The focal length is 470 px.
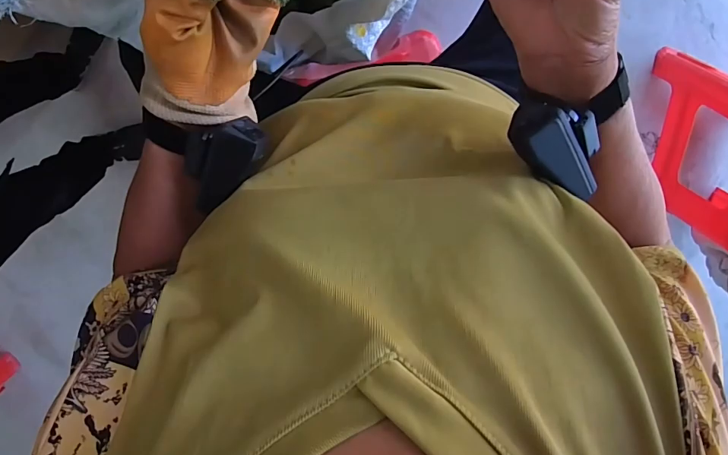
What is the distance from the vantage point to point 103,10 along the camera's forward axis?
1.282ft

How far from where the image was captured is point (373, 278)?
9.07 inches

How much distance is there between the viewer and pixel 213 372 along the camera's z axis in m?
0.208

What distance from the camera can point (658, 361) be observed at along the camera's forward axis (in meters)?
0.193

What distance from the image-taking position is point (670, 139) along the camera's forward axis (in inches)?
36.27

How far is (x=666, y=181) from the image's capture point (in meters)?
0.944

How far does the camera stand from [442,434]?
0.169 meters

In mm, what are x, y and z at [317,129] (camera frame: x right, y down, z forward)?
(-33, -71, 332)

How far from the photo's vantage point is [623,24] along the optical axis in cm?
93.7

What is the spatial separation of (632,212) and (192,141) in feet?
1.003

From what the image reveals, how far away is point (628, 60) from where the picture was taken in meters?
0.987

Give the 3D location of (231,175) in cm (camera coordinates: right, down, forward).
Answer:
(-8.7, -3.4, 29.8)

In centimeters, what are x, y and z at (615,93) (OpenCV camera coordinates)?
(15.8, -7.3, 25.0)

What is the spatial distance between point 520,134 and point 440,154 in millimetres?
69
